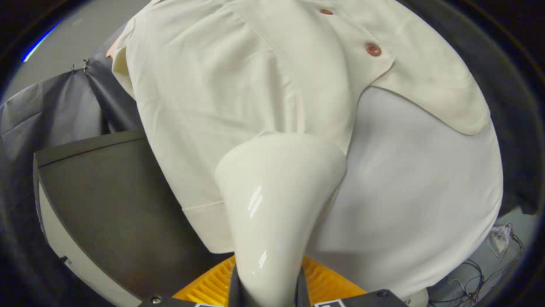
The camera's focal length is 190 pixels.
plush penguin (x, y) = No plush penguin visible.
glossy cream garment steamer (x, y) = column 275, row 217
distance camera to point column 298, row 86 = 6.1 inches.
